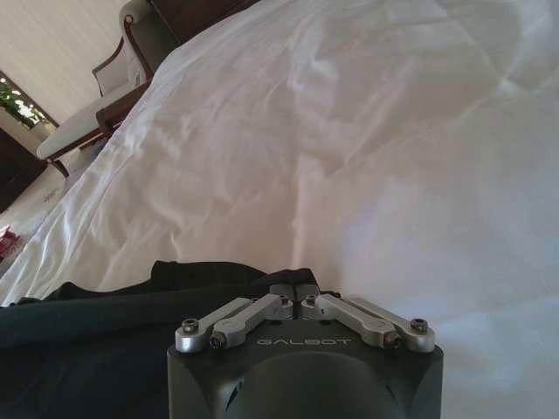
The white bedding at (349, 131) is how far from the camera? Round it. It's roughly 42 cm from the lens.
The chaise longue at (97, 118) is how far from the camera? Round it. It's roughly 177 cm from the lens.
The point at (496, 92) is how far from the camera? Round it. It's roughly 33 cm from the lens.
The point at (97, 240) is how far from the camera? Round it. It's roughly 55 cm from the lens.
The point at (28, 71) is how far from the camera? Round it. It's roughly 372 cm from the lens.
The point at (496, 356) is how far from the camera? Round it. It's roughly 18 cm from the lens.
